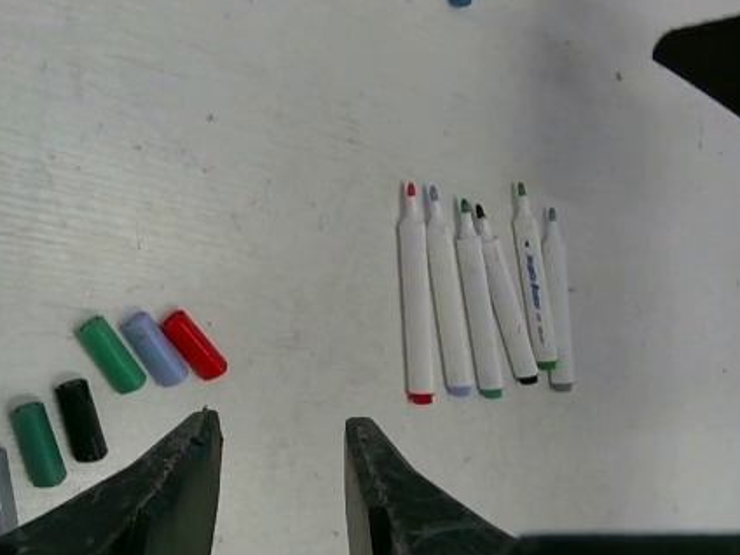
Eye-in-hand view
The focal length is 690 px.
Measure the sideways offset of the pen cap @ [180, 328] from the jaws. left by 4.5 centimeters
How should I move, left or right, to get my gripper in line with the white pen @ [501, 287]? right
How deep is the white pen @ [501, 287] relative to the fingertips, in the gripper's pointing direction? roughly 18.7 centimeters
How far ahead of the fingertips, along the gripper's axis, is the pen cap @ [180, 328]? roughly 9.9 centimeters
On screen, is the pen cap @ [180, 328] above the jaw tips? yes
